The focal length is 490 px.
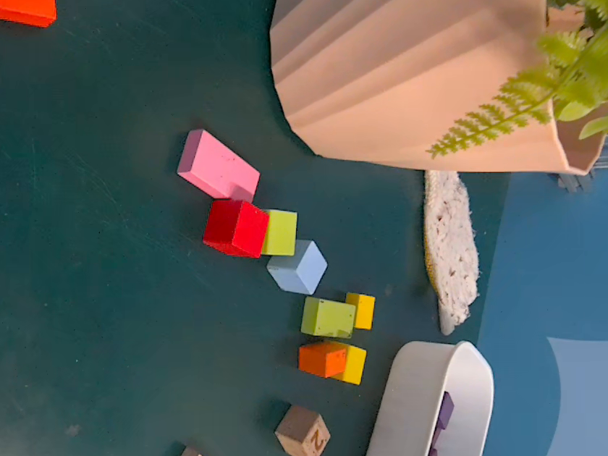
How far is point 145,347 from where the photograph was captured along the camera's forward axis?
0.965ft

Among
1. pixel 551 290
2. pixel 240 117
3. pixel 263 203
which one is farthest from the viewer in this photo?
pixel 551 290

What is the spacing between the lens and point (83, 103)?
0.834 ft

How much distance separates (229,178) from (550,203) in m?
0.640

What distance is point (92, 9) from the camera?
257 mm

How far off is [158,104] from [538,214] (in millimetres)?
684

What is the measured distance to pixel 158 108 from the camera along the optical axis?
0.295 meters

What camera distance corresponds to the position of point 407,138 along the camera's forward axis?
337mm

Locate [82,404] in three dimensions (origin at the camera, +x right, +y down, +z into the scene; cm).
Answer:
(-13.0, 9.7, 26.0)

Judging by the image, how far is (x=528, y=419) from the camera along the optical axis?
0.749 m

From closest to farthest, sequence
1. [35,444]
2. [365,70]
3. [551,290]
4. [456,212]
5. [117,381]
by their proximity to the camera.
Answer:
[35,444]
[117,381]
[365,70]
[456,212]
[551,290]

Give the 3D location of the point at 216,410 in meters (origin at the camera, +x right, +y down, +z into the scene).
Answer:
(-0.067, 0.127, 0.347)

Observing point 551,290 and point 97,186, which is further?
point 551,290

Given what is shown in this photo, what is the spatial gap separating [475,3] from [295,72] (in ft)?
0.405

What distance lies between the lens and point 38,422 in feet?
0.783

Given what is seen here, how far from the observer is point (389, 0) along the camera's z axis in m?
0.296

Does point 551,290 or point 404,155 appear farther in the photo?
point 551,290

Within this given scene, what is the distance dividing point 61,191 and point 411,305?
1.434 feet

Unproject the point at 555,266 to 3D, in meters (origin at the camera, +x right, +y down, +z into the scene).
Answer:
(0.348, 0.057, 0.790)

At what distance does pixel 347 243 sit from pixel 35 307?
301 millimetres

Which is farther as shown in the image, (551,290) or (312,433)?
(551,290)

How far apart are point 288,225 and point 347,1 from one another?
138 millimetres

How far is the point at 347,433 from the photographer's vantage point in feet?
1.632
